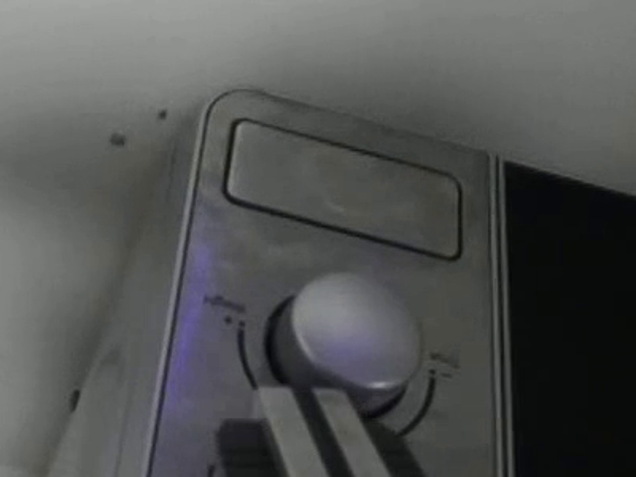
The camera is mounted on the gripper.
**Measure the knob at pixel (353, 331) to the spot at (240, 240), straight line. (in inches) Return JSON.**
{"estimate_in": 1.4}

**Measure the spot at (288, 239) to the spot at (344, 70), straight line. (in inches) Return JSON.**
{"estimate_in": 2.3}

**Measure the spot at (606, 285) to the spot at (169, 8), straight line. (in inches) Return JSON.**
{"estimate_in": 5.0}

**Measure the spot at (347, 228) to the spot at (266, 62), straight line. (in inches) Return JSON.**
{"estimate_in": 2.2}

**Tell which is farther away: the knob at pixel (353, 331) or the spot at (266, 62). Return JSON.**
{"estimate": "spot at (266, 62)"}

**camera to the spot at (606, 285) distance pls
(in inches) Return JSON.**
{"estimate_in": 11.2}

**Tell me the distance between the camera and the spot at (169, 8). (in inches) Return JSON.**
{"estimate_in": 11.1}

